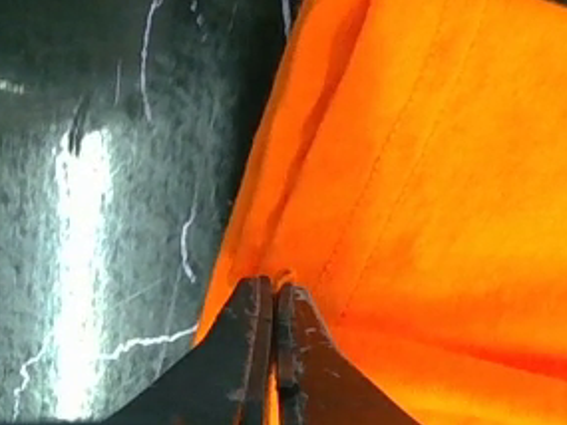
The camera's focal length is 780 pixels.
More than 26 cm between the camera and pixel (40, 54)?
no
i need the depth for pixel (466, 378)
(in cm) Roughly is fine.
16 cm
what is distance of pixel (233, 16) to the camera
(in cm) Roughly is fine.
15 cm
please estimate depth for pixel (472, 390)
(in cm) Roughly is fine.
16 cm
